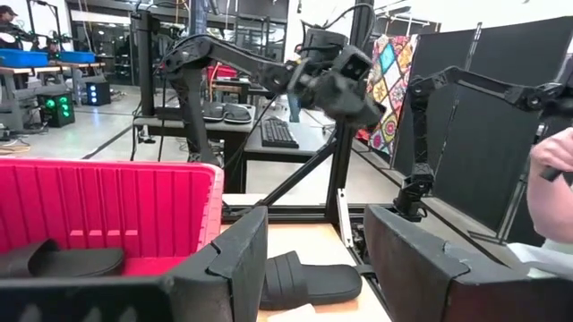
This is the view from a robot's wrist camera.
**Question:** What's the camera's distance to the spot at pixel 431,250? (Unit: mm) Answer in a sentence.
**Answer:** By my estimate, the spot at pixel 431,250 is 68 mm from the camera.

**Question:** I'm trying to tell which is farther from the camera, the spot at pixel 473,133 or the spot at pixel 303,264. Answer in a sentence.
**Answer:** Of the spot at pixel 473,133 and the spot at pixel 303,264, the one farther from the camera is the spot at pixel 473,133.

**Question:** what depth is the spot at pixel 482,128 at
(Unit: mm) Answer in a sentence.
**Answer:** Measured from the camera, the spot at pixel 482,128 is 2574 mm away.

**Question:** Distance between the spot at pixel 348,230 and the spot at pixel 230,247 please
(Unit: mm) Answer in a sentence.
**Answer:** The distance of the spot at pixel 348,230 from the spot at pixel 230,247 is about 689 mm.

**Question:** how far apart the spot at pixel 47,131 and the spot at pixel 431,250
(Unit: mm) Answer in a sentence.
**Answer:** Measured point to point, the spot at pixel 47,131 and the spot at pixel 431,250 are 4848 mm apart.

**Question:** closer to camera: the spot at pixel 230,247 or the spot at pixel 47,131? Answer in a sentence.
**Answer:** In the comparison between the spot at pixel 230,247 and the spot at pixel 47,131, the closer to the camera is the spot at pixel 230,247.

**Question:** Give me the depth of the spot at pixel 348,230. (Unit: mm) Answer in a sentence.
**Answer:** The spot at pixel 348,230 appears at a camera distance of 723 mm.

